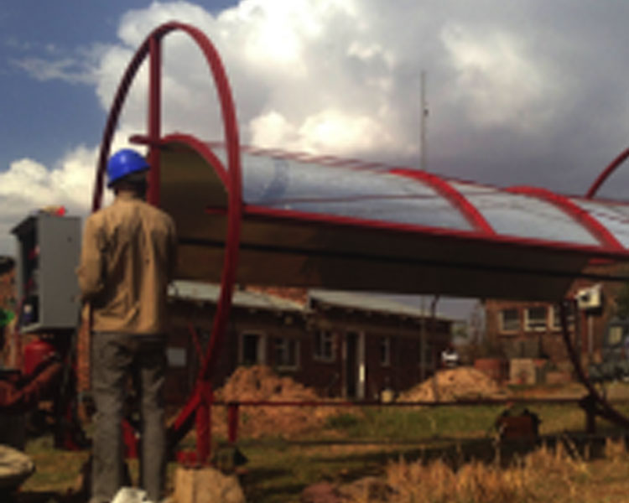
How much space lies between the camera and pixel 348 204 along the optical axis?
309 inches

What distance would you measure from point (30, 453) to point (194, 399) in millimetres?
7208

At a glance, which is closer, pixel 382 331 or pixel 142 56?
pixel 142 56

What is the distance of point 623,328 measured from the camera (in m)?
25.3

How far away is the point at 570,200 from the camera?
10.7 meters

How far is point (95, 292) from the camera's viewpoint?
5.39 metres

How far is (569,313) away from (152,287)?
36.0 metres

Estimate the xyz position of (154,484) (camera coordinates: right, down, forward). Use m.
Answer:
(-1.04, 1.51, 5.54)

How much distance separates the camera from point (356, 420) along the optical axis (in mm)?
18594

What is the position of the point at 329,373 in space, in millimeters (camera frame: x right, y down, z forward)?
(514, 4276, 29828)

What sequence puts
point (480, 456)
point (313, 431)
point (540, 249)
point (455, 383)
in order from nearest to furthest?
point (540, 249)
point (480, 456)
point (313, 431)
point (455, 383)

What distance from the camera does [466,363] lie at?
121 ft

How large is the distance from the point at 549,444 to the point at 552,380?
69.9 ft

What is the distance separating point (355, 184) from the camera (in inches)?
344

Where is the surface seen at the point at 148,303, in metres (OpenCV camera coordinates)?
(-1.08, 0.34, 5.53)

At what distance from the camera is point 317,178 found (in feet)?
27.6

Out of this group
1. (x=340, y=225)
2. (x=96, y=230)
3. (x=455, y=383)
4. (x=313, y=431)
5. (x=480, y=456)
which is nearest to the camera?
(x=96, y=230)

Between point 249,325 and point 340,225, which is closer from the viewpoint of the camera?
point 340,225

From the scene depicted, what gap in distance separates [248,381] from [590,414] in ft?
33.6

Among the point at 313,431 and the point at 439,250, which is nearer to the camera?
the point at 439,250

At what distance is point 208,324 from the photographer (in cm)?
2575

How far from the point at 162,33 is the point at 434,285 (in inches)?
212

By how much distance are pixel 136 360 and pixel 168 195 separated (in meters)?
4.01
